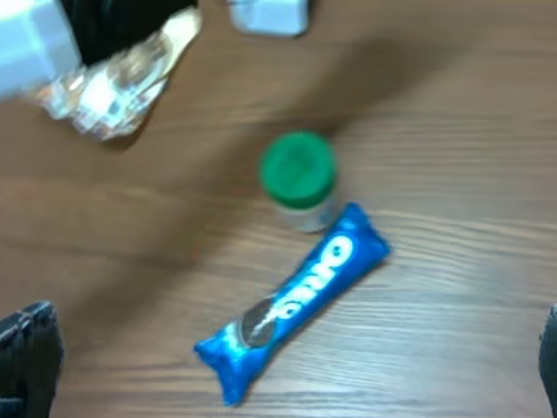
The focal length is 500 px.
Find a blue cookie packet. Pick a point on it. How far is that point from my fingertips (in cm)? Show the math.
Where the fingertips would meet: at (297, 329), depth ≈ 9.5 cm
Blue cookie packet: at (352, 250), depth ≈ 43.2 cm
Forward = object depth - fingertip depth = 43.2 - 9.5 = 33.7 cm
Right of the fingertips ≈ 4.7 cm
Down from the fingertips ≈ 5.5 cm
Straight-line distance = √(forward² + right² + down²) = √(33.7² + 4.7² + 5.5²) = 34.5 cm
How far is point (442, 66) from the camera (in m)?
0.56
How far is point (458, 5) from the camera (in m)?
0.60
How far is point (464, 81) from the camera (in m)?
0.54
